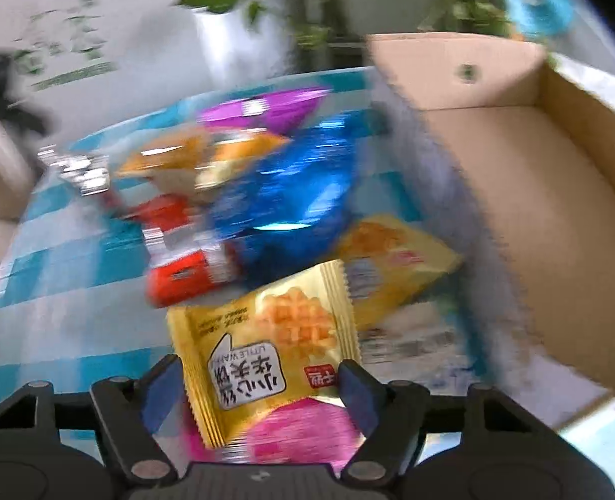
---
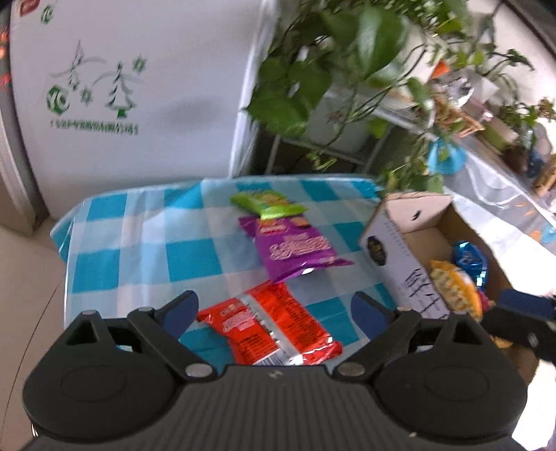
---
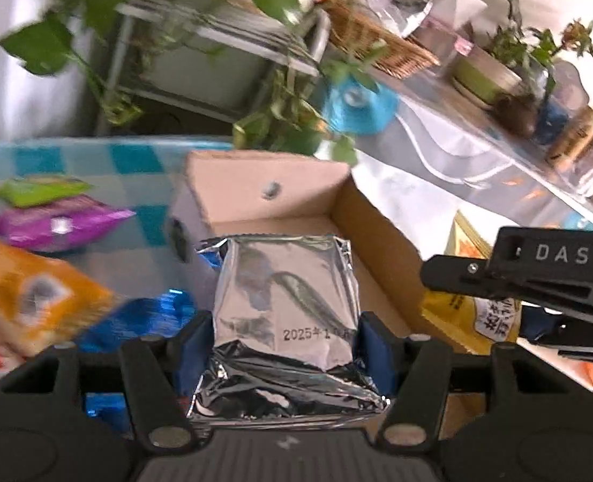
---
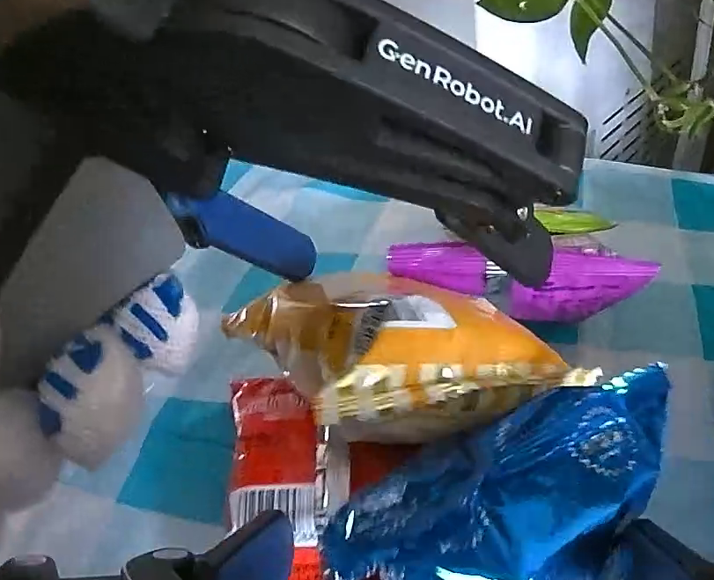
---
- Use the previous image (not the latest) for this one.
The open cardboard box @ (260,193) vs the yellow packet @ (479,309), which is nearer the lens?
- the yellow packet
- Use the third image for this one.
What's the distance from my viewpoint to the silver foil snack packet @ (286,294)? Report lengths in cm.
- roughly 14.1 cm
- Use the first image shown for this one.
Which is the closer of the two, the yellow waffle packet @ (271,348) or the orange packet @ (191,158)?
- the yellow waffle packet
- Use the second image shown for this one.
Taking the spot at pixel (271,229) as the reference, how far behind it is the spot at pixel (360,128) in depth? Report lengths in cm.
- roughly 29.7 cm
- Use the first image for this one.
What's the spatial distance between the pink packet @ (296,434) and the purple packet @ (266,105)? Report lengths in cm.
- roughly 21.8 cm
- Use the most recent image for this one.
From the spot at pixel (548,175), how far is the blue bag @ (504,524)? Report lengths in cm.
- roughly 6.8 cm
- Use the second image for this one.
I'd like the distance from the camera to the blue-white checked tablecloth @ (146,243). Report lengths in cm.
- roughly 26.8 cm
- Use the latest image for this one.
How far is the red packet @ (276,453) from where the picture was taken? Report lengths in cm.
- roughly 20.7 cm
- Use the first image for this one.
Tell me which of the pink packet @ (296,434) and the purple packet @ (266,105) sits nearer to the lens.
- the pink packet
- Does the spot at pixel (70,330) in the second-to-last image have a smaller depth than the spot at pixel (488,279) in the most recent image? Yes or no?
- yes
